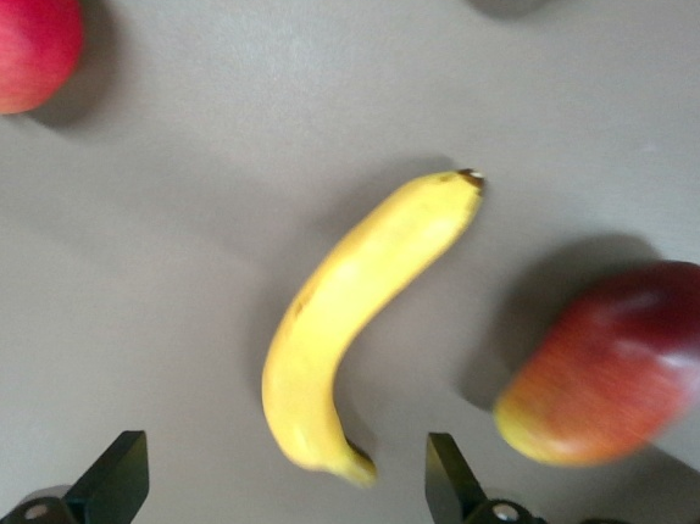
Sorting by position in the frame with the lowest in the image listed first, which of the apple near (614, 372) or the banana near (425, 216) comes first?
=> The apple
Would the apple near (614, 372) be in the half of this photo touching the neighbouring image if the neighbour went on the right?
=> Yes
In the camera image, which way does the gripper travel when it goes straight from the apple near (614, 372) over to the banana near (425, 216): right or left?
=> Left
